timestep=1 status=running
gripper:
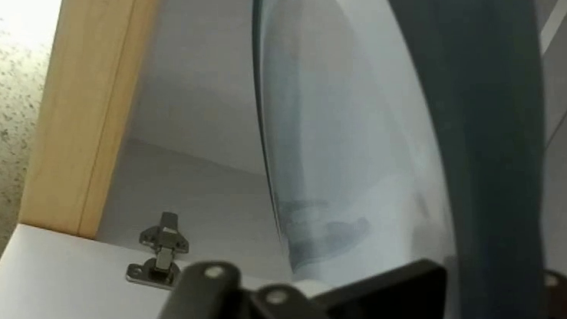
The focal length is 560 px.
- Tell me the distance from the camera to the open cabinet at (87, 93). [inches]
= 19.2
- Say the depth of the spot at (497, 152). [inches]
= 4.0
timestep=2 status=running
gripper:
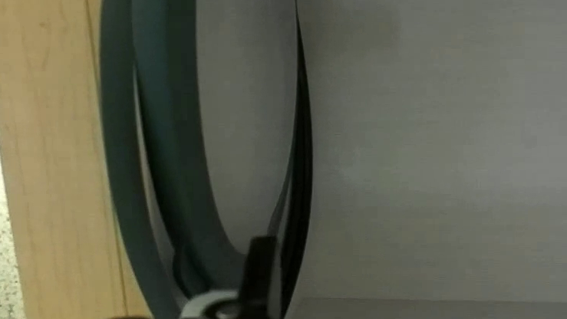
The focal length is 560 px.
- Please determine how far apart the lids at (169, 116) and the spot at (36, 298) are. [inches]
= 5.1
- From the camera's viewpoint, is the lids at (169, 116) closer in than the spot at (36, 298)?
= yes
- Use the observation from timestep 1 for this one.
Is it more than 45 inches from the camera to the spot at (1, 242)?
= no
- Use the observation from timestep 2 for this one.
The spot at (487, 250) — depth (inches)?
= 18.2
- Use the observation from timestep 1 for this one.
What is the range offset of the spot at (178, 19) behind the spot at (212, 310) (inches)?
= 24.0
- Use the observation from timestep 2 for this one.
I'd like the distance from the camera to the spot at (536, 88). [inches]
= 17.3
